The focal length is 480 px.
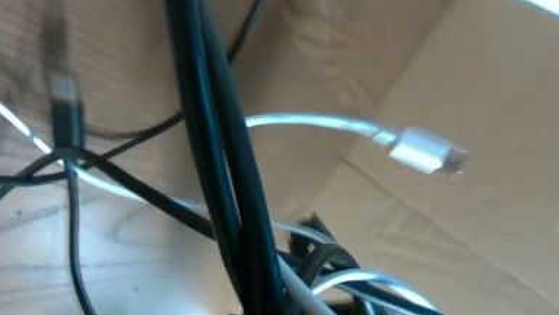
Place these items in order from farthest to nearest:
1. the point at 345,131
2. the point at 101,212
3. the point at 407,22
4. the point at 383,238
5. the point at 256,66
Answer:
1. the point at 383,238
2. the point at 345,131
3. the point at 407,22
4. the point at 256,66
5. the point at 101,212

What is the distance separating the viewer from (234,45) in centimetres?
35.8

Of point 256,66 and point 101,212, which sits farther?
point 256,66

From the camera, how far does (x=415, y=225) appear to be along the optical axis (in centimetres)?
82.2

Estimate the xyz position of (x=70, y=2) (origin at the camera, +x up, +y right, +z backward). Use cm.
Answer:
(7.3, -9.8, -21.9)

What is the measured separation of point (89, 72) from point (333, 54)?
33.3cm

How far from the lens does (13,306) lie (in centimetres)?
32.5

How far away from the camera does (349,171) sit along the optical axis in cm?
86.3

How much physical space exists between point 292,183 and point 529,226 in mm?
401

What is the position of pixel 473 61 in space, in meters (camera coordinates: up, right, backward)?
(0.166, 0.336, -0.824)

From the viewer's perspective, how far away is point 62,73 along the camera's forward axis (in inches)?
9.42

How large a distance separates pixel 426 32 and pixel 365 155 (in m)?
0.239

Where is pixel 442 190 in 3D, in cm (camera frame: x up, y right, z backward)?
(-5.6, 27.9, -81.5)

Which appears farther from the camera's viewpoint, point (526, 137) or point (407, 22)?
point (526, 137)

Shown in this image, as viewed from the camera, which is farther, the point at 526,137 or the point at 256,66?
the point at 526,137

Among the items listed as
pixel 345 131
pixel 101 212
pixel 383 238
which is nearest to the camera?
pixel 101 212

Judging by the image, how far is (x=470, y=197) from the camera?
0.802 metres

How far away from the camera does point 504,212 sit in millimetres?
785

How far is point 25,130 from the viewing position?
241mm

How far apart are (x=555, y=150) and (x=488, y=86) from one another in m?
0.149

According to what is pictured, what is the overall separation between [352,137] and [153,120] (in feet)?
1.797

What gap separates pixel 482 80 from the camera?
2.680 feet

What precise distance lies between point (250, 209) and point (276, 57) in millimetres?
357
